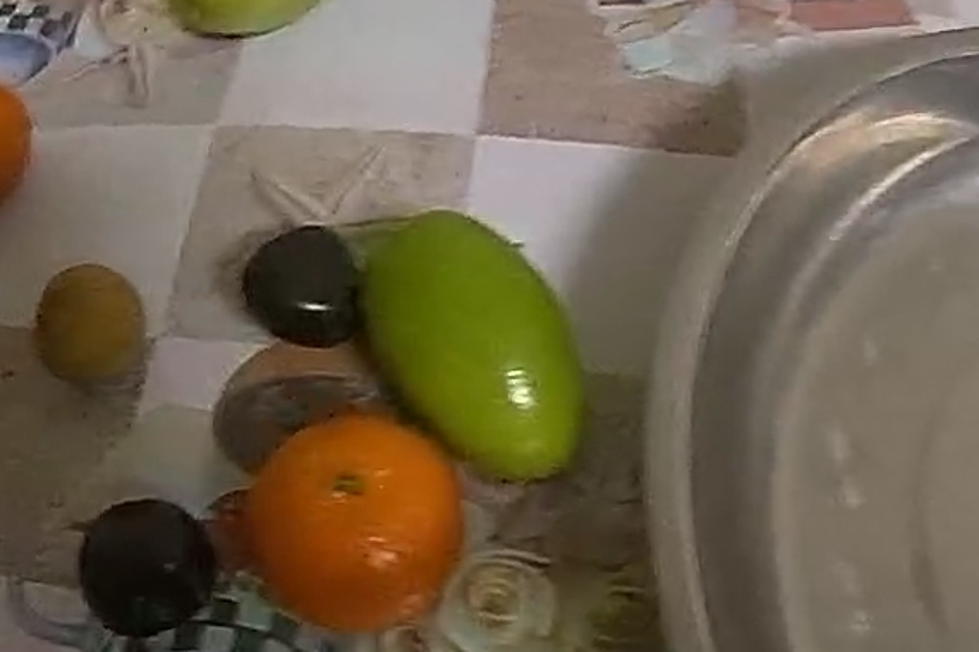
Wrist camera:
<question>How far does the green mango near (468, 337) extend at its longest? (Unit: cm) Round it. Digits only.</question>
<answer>6</answer>
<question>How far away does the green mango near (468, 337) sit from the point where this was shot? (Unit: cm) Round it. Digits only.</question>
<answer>19</answer>
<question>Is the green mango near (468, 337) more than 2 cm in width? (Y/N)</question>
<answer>Y</answer>
